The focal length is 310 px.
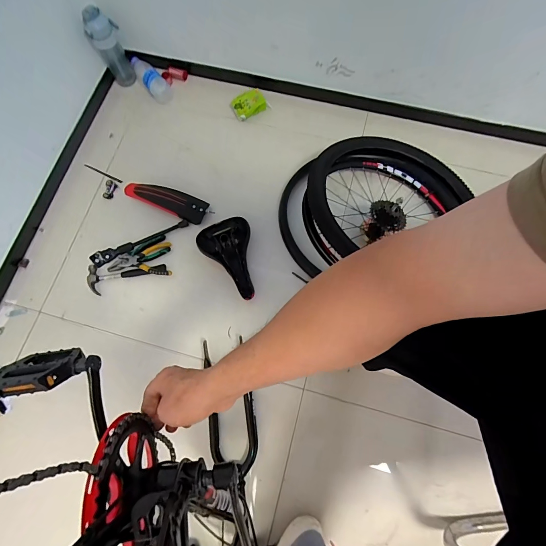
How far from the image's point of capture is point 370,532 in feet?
2.473

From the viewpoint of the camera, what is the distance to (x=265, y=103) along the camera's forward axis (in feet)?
3.340

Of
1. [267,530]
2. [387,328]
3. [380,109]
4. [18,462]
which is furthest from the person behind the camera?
[380,109]

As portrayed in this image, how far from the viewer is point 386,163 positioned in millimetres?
975

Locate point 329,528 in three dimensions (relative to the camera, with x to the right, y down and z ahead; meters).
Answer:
(0.137, 0.623, 0.759)

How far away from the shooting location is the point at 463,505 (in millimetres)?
757

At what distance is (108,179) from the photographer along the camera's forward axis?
3.261 ft

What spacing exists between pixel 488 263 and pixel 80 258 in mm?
1015

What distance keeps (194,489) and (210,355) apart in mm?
524

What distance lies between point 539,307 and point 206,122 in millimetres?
1035

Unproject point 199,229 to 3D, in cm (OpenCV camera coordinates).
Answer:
(-22.2, -13.1, 94.2)

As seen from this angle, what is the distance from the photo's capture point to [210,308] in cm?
88.7

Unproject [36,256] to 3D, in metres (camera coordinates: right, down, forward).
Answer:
(-0.709, -0.049, 0.935)

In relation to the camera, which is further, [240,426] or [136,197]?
[136,197]

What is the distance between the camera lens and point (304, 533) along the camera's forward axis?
0.694 m

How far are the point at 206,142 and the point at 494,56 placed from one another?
83.1 centimetres

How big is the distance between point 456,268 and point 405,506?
2.694 ft

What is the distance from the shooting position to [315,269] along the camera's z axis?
895mm

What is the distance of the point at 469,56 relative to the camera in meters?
0.800

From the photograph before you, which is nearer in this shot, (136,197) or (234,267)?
(234,267)

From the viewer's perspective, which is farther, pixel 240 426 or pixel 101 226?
pixel 101 226

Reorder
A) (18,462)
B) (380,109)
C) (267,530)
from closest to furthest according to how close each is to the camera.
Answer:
(267,530)
(18,462)
(380,109)

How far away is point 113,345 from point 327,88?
1035 millimetres
